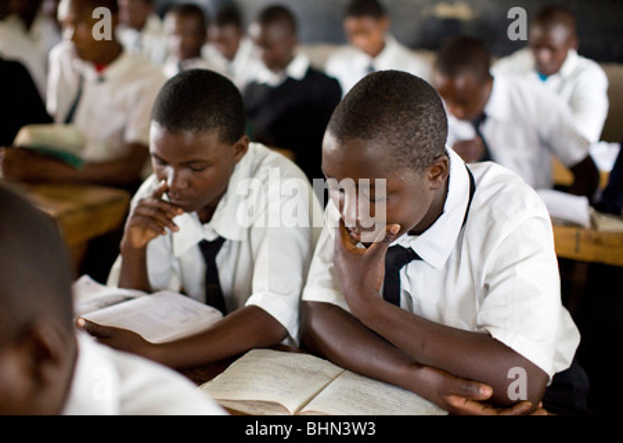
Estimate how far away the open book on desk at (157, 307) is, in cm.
140.5
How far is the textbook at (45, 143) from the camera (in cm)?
238.5
